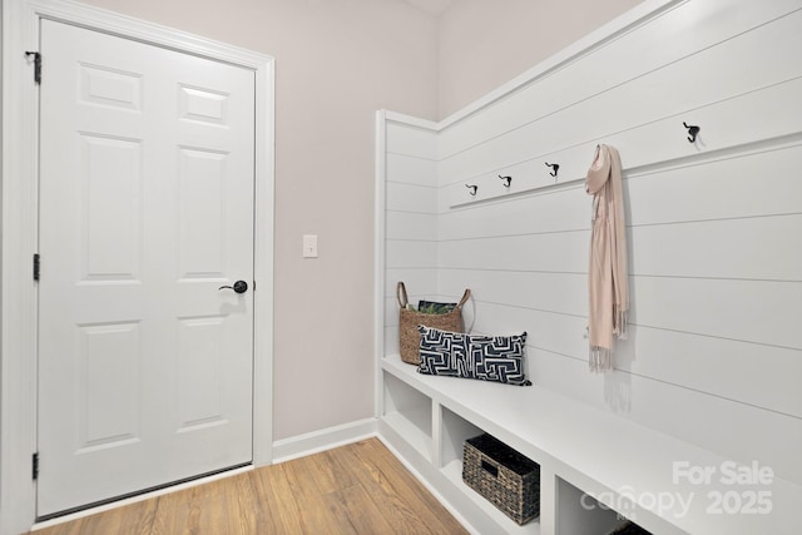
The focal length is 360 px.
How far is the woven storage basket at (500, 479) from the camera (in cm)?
137.9
